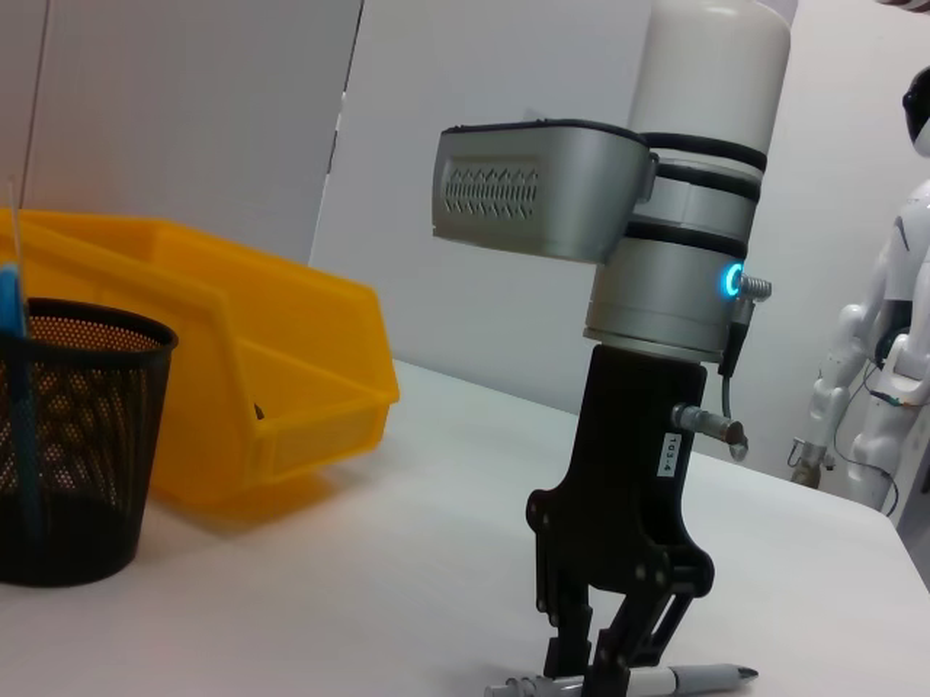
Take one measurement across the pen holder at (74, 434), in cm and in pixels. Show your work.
Actual size ≈ 12.8 cm
Edges: (88, 304), (88, 583)
Size in the image = 583 - 304 = 279 px
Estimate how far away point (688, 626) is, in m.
0.47
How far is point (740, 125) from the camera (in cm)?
30.3
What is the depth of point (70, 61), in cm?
53.6
